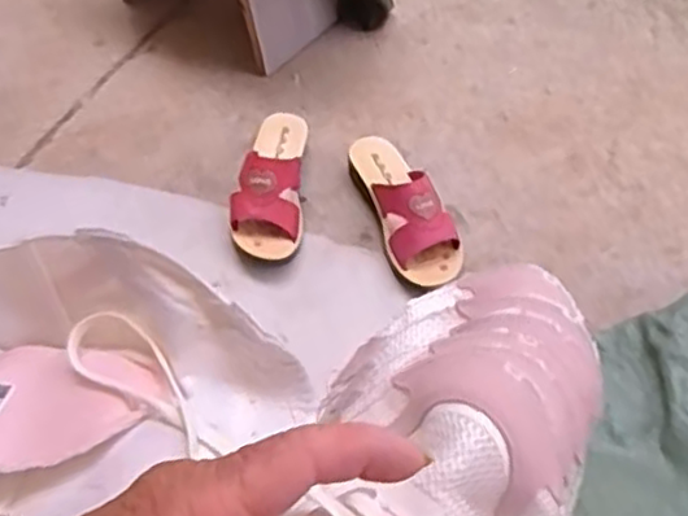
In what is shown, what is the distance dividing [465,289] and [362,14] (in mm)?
824

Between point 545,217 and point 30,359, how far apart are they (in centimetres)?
73.2

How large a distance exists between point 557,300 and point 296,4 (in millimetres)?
836

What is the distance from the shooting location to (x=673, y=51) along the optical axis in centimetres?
124.1

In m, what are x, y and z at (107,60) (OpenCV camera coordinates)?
(-0.350, -0.293, 1.169)

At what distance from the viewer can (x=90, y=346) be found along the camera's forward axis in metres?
0.433

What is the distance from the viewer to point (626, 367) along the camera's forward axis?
35.76 inches

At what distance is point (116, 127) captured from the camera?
42.75 inches

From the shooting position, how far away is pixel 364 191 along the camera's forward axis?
3.437ft

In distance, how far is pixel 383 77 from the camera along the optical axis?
1166 mm

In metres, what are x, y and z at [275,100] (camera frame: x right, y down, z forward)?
(-0.096, -0.220, 1.126)

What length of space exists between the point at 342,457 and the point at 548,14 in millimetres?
1150

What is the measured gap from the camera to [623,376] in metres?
0.904

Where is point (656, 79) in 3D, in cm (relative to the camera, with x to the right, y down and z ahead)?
(44.1, -25.7, 119.6)

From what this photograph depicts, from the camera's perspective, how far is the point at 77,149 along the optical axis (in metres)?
1.065

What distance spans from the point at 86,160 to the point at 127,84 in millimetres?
155

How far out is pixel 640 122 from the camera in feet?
3.781
